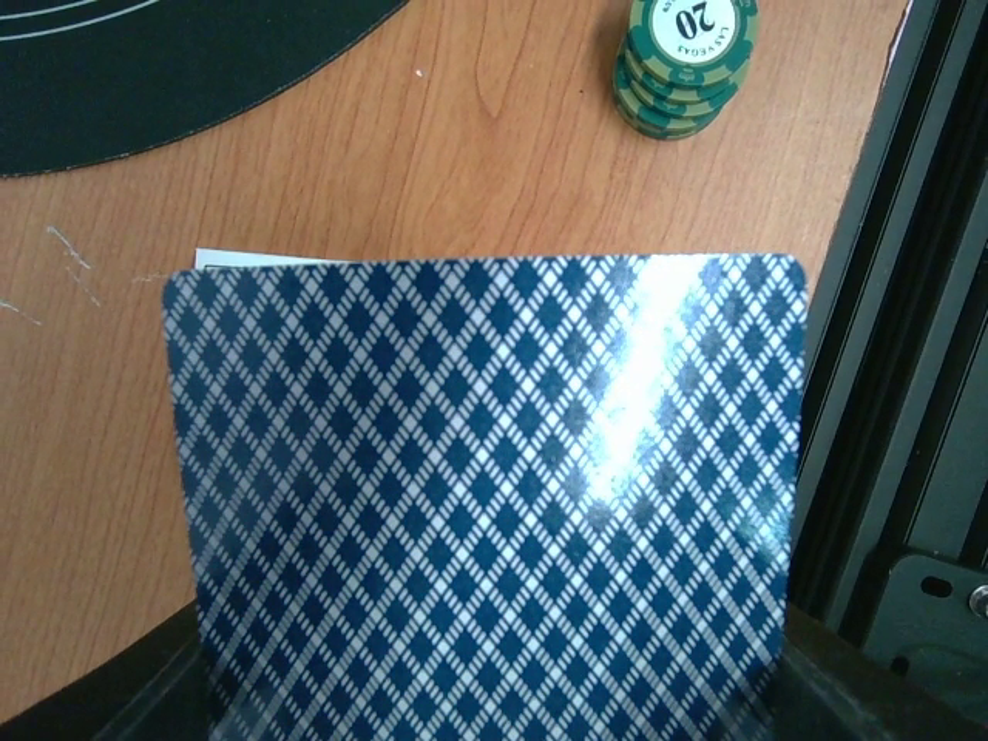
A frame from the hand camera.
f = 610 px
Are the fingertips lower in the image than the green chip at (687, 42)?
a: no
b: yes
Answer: b
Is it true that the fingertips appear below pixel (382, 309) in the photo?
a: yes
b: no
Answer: a
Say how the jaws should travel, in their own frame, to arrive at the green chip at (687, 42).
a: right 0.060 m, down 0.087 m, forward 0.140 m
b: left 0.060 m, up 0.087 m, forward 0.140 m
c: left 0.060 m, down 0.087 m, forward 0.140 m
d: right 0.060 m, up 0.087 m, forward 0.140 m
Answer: d
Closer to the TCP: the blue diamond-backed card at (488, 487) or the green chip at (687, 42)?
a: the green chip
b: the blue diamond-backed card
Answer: b
